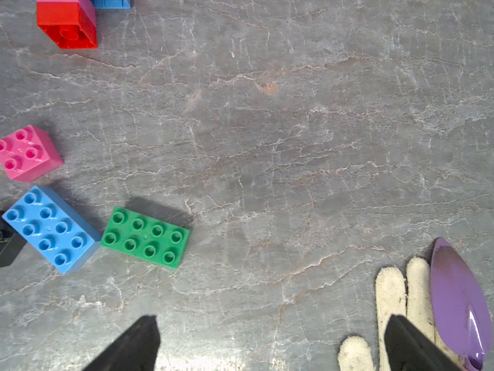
lateral/vertical alignment correction for the pink square located at x=27, y=153
No need to be exact.
194 mm left; 17 mm up.
How far is it, along the gripper's heading, from the fingertips to the pink square located at x=27, y=153? No need to be exact.
129 mm.
